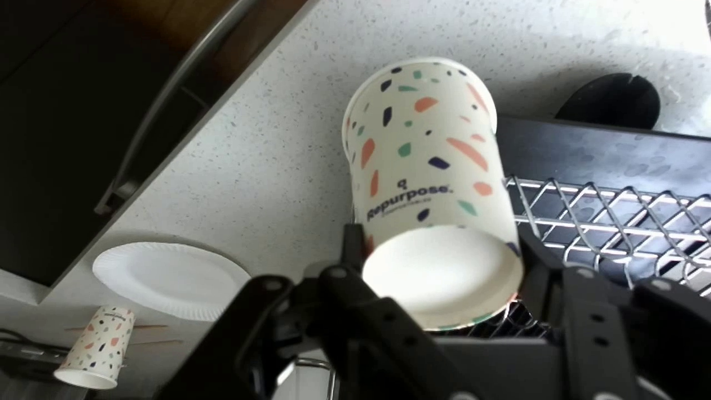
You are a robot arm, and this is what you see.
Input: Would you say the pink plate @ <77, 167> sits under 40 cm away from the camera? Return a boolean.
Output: not in view
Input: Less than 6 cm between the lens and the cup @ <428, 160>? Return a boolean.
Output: false
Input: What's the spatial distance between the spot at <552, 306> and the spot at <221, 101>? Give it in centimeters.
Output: approx. 31.6 cm
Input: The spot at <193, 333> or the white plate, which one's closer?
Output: the white plate
